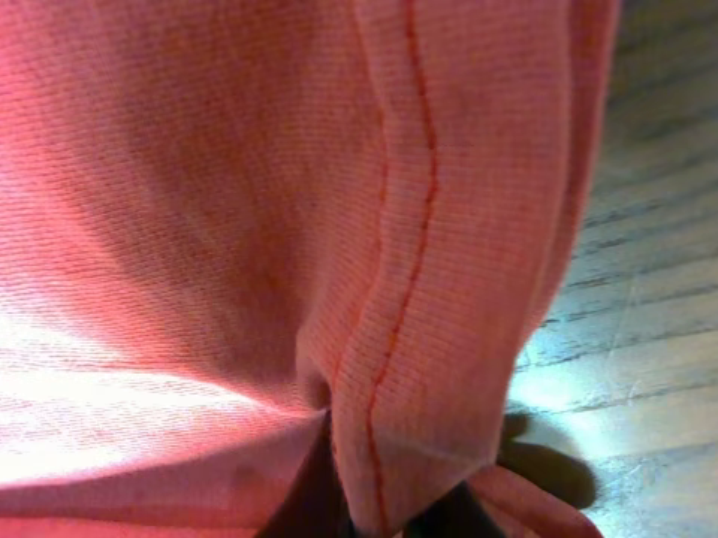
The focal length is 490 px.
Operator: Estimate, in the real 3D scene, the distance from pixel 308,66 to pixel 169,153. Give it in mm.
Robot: 23
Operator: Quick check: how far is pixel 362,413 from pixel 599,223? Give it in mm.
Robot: 45
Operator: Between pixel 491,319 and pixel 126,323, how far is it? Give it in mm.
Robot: 61
